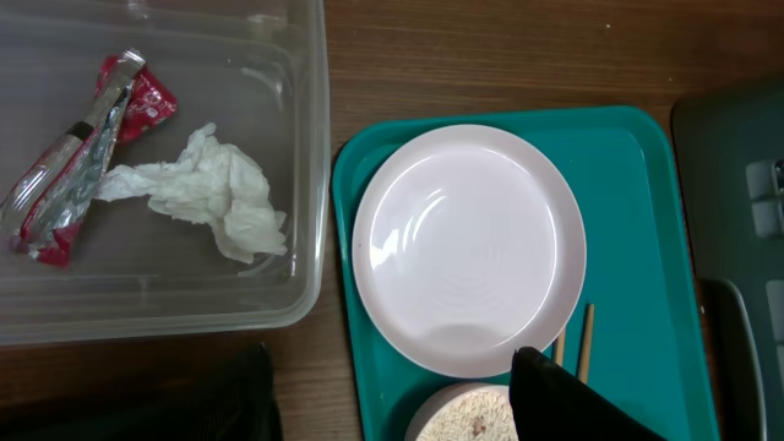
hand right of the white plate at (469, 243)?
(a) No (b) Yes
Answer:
(a)
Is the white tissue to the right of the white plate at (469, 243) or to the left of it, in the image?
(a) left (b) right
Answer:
(a)
